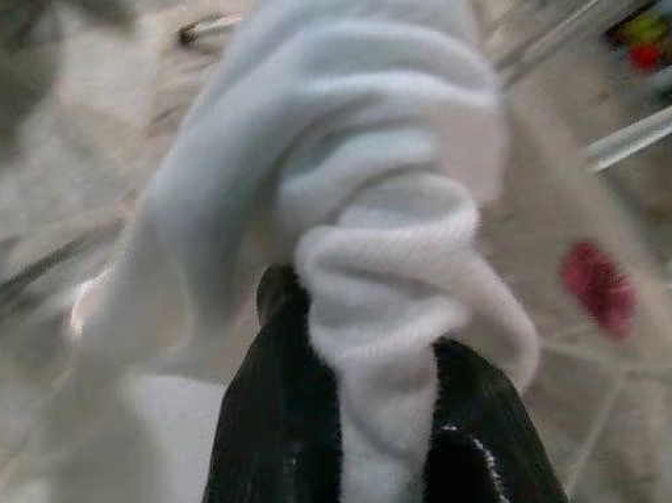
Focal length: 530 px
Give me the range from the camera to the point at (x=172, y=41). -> Around 97.9 cm.
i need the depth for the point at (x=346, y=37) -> Around 7.1 cm.
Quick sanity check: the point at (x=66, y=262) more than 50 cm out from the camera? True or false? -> True.
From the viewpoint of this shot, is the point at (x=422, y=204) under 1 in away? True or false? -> False.
